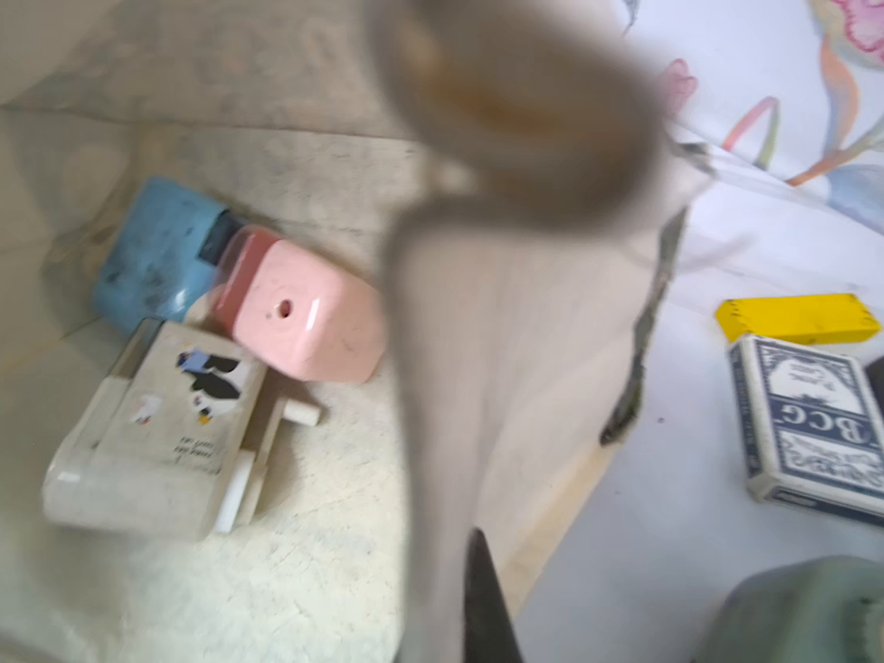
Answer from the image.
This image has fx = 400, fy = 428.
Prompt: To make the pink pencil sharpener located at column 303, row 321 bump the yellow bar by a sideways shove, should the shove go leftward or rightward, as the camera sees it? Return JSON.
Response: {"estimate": "rightward"}

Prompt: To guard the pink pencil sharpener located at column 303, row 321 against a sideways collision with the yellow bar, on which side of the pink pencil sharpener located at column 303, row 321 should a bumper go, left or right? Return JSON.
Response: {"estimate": "right"}

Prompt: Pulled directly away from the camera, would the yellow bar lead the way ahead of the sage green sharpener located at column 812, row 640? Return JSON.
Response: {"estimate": "yes"}

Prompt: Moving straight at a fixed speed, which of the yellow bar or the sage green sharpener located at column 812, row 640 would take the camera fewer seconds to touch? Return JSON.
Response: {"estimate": "the sage green sharpener"}

